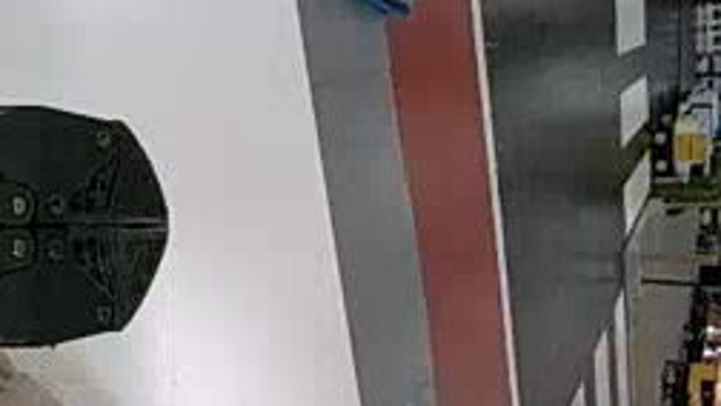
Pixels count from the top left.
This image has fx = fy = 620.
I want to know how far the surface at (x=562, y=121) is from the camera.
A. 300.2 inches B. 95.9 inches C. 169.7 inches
C. 169.7 inches
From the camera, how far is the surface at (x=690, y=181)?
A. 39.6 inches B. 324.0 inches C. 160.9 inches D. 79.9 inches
B. 324.0 inches
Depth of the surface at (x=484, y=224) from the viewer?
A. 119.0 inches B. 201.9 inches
A. 119.0 inches
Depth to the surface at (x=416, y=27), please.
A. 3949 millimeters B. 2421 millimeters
B. 2421 millimeters
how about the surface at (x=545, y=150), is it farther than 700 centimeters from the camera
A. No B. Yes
A. No
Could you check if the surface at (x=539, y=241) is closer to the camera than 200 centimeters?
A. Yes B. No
B. No
